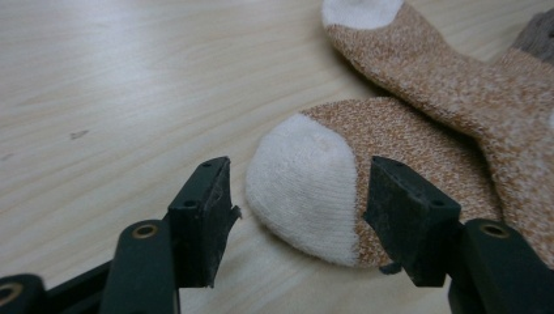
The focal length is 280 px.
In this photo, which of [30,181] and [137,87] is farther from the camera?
[137,87]

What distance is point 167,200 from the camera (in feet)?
0.453

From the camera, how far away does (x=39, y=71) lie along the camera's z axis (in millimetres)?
177

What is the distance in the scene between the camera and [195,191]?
77 millimetres

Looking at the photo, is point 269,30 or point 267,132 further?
point 269,30

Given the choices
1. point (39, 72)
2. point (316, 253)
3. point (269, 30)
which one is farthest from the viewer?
point (269, 30)

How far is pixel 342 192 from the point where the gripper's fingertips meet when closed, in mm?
25

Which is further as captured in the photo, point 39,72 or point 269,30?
point 269,30

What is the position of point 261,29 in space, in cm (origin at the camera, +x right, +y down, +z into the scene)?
(-1.2, -10.0, 22.2)

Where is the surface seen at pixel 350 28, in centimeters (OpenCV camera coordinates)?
(5.4, -9.5, 20.7)

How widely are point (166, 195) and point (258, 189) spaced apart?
45 millimetres

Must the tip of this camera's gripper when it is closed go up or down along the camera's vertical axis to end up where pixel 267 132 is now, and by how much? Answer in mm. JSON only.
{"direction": "up", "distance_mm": 22}

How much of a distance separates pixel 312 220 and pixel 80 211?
108 mm

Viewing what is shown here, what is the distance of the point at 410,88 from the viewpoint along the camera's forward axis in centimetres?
17.7

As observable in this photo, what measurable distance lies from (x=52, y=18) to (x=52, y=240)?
173 mm

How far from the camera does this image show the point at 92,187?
0.138 meters

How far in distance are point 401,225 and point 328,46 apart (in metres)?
0.175

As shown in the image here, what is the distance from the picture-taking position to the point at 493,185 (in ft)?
0.484

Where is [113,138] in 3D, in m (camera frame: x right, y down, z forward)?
(-0.090, -0.011, 0.154)

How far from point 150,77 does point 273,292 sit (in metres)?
0.148

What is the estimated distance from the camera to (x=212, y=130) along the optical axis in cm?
16.4

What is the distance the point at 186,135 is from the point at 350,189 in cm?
9.4

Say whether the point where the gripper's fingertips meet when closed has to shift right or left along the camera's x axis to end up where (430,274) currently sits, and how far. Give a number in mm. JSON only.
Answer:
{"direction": "right", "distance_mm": 30}

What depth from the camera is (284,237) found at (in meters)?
0.129

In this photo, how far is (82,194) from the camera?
136mm

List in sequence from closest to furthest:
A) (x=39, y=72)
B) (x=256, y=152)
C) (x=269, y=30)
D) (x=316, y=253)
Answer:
(x=316, y=253) < (x=256, y=152) < (x=39, y=72) < (x=269, y=30)

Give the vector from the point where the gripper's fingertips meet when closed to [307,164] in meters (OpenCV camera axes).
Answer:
(0.005, -0.004, 0.023)
